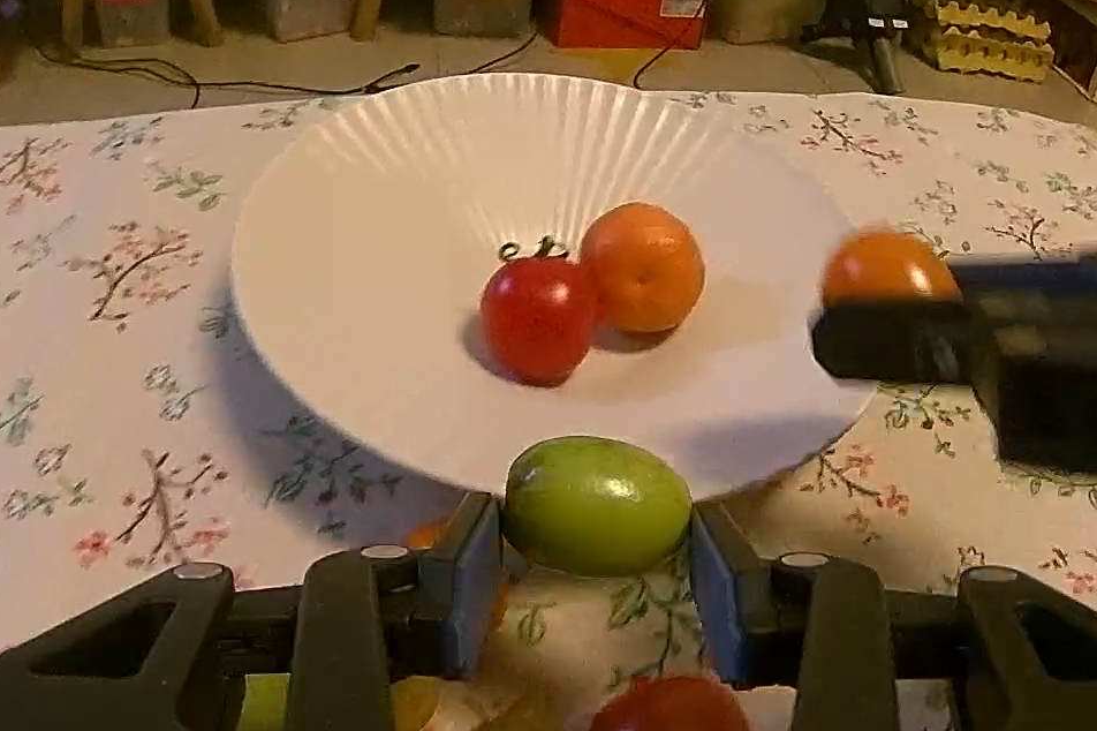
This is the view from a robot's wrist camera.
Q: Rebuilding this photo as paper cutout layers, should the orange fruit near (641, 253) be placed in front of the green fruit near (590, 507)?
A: No.
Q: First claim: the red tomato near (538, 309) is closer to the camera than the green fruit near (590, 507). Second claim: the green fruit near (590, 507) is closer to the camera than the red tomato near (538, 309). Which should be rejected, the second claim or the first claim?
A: The first claim.
